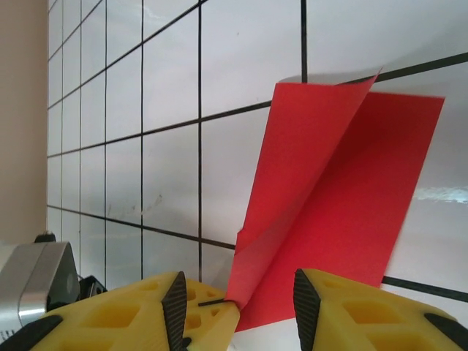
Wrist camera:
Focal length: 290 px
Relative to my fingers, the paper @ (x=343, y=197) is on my right.
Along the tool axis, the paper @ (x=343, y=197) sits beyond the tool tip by 66mm.
